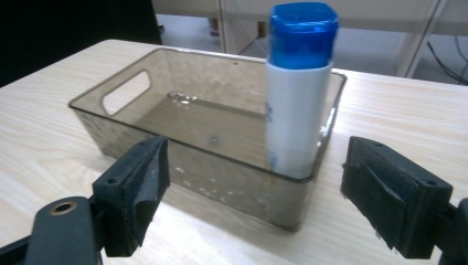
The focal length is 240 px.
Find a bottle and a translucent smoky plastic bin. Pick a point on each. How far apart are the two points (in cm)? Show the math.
Bottle: pixel (305, 25), depth ≈ 10.4 cm
Translucent smoky plastic bin: pixel (185, 96), depth ≈ 38.3 cm
Gap across the image ≈ 10.7 cm
Depth gap = 38.3 - 10.4 = 27.9 cm
Straight-line distance = √(gap across the image² + depth gap²) = √(10.7² + 27.9²) = 29.9 cm
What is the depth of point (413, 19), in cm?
119.6
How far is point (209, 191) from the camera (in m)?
0.229
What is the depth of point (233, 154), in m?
0.285
